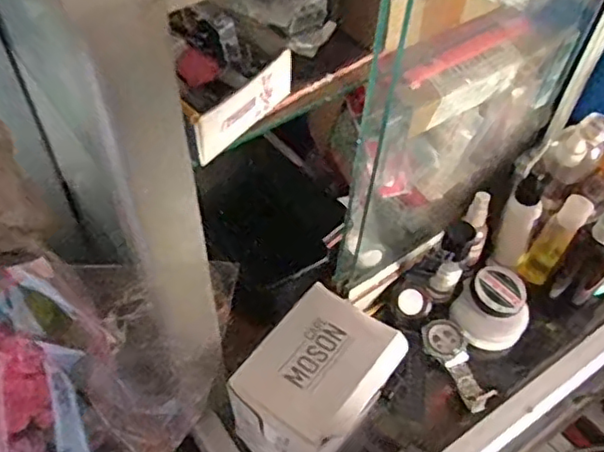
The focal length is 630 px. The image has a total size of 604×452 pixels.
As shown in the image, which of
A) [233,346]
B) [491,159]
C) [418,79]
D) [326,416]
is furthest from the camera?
[491,159]

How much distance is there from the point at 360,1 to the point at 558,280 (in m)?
0.435

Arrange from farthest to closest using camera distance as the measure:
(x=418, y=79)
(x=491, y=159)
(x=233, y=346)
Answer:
(x=491, y=159), (x=233, y=346), (x=418, y=79)

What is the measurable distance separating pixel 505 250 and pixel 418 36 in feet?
1.194

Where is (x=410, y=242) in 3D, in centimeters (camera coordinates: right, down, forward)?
(12.2, 1.9, 70.8)

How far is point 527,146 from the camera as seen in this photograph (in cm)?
69.8

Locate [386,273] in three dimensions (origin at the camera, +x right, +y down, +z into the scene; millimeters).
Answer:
(94, 53, 698)

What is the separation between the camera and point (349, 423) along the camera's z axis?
0.486 metres

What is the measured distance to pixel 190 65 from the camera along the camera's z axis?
411 millimetres

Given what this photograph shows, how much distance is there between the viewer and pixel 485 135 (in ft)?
2.230

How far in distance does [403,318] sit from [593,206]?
23.2cm

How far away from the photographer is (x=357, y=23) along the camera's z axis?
1.530 feet

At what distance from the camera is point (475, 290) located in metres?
0.684

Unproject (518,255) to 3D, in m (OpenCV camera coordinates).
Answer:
(0.257, 0.035, 0.744)

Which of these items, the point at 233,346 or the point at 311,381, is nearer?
the point at 311,381

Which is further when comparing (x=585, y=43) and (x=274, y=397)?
(x=585, y=43)

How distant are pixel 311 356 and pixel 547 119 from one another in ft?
1.249

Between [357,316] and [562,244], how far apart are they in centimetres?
27.9

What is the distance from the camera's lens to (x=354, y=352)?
0.518m

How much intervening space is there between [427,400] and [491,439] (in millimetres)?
72

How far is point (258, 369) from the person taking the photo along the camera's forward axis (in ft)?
1.672

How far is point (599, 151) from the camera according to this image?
0.643 meters

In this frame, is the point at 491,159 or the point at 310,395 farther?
the point at 491,159
